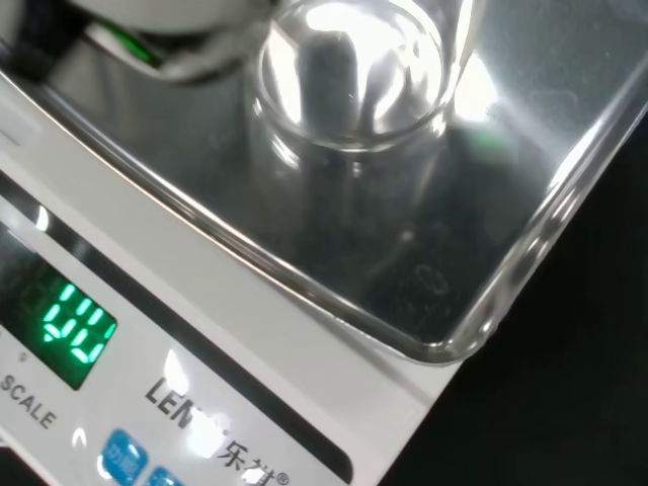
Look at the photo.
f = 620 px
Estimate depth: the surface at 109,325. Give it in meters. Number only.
0.180

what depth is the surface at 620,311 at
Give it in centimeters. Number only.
22.2

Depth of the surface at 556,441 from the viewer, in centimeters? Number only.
20.6

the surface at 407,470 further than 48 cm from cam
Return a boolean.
False

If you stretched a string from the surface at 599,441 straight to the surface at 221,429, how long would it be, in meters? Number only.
0.126

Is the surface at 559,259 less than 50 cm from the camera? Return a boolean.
True

